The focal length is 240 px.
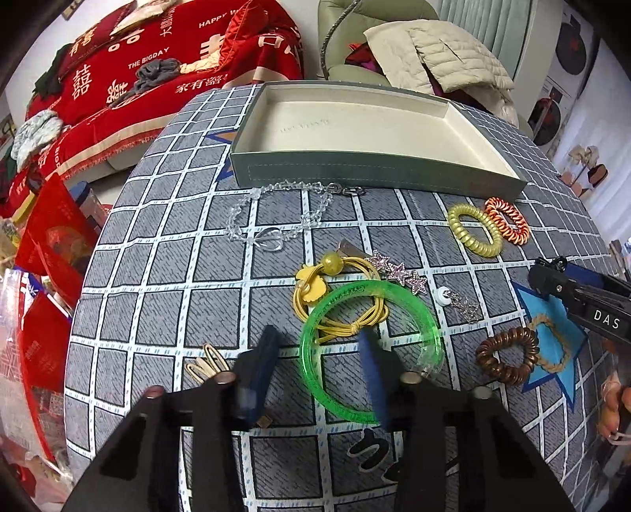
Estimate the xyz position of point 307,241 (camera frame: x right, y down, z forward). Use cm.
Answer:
(-0.8, -1.9, 16.4)

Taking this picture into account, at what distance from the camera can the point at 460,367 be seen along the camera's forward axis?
4.76 inches

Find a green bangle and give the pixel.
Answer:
[418,307]

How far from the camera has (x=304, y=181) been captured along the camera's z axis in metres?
0.19

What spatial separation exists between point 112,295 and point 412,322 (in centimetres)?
21.2

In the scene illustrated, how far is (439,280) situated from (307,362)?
4.07 inches

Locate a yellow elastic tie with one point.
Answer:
(315, 287)

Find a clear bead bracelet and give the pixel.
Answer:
[276, 221]

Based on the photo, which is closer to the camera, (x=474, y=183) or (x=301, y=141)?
(x=474, y=183)

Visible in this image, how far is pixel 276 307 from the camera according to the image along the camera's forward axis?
0.456 feet

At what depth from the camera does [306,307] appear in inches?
5.41

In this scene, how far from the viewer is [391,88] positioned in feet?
0.92

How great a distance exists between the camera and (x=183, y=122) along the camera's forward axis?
0.864ft

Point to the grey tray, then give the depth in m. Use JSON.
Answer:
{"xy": [379, 173], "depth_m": 0.183}

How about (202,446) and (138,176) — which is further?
(138,176)

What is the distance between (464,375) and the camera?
0.388 feet

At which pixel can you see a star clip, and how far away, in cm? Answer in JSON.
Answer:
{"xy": [398, 272], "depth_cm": 14.7}

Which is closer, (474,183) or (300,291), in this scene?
(300,291)

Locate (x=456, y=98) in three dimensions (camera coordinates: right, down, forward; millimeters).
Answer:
(428, -531, 525)

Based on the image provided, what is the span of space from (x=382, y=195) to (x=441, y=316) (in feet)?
0.36

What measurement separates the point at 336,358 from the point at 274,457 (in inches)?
2.55

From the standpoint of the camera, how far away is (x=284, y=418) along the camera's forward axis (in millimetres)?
107

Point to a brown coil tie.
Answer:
[507, 357]
